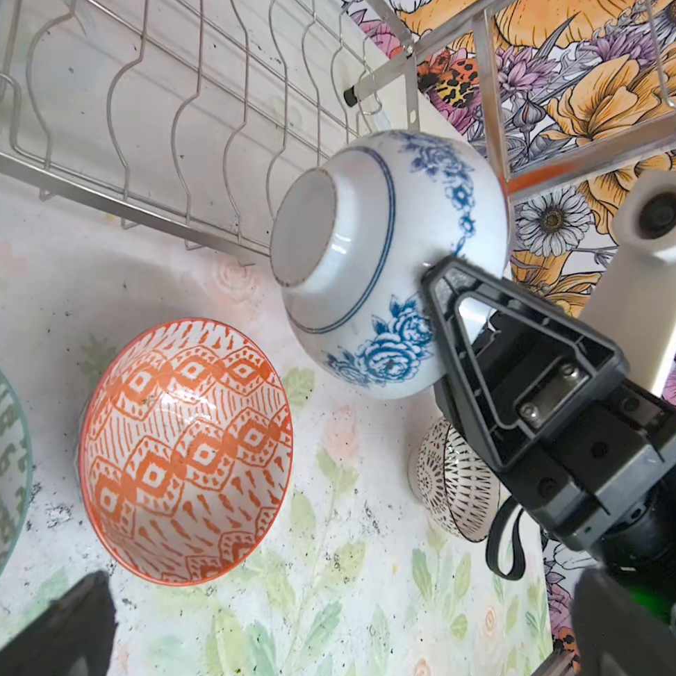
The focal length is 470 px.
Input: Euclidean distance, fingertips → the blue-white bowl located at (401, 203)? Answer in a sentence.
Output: Measured from the fingertips, the blue-white bowl located at (401, 203) is 5 in away.
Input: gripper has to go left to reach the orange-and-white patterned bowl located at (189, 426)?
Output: Yes.
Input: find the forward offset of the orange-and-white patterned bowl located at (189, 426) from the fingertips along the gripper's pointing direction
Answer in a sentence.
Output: The remaining forward travel before the fingers are even with the orange-and-white patterned bowl located at (189, 426) is 6 in.
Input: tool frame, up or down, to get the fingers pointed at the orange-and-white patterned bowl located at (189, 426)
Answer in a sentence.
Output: In the tool frame, pointing straight at the orange-and-white patterned bowl located at (189, 426) requires the gripper to move down.
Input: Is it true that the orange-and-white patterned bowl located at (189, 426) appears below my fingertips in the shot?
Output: No.
